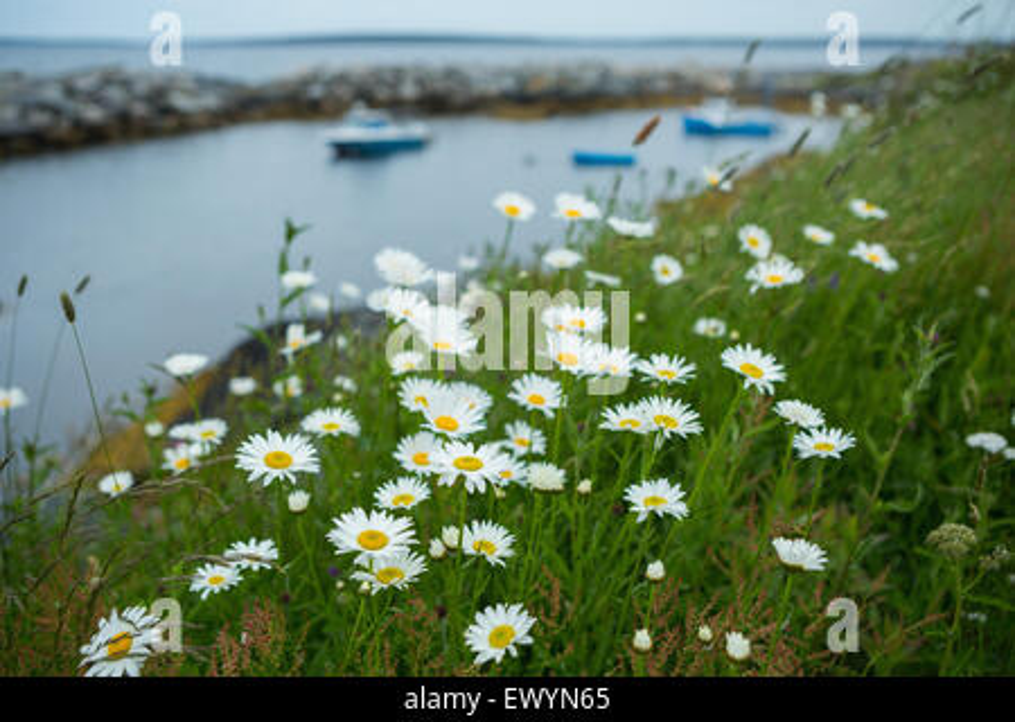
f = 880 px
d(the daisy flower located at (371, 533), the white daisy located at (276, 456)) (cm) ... 7.8
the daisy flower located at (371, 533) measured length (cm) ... 5.1
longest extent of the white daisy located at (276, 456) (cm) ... 4.9
